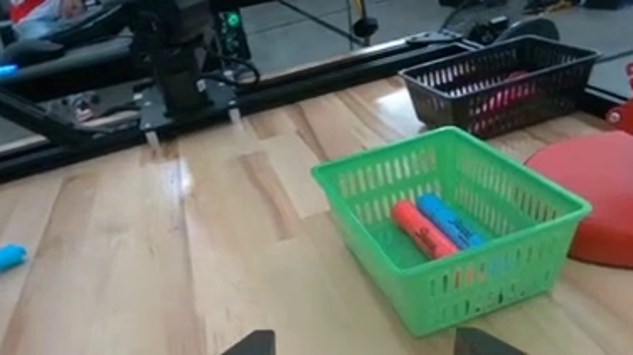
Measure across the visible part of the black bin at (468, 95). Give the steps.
True span ≈ 16.5 cm
Edges: (417, 112), (593, 61)
Apparent span = √((593 − 417)² + (112 − 61)²) = 183 px
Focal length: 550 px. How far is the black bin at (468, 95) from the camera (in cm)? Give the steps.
Distance from the camera = focal length × true span ÷ apparent span = 550 × 16.5 ÷ 183 = 49.6 cm
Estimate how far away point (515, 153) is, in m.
0.474
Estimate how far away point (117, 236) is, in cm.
49.1
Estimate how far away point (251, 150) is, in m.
0.602
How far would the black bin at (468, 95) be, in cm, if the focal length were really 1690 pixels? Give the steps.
Distance from the camera = focal length × true span ÷ apparent span = 1690 × 16.5 ÷ 183 = 152.4 cm
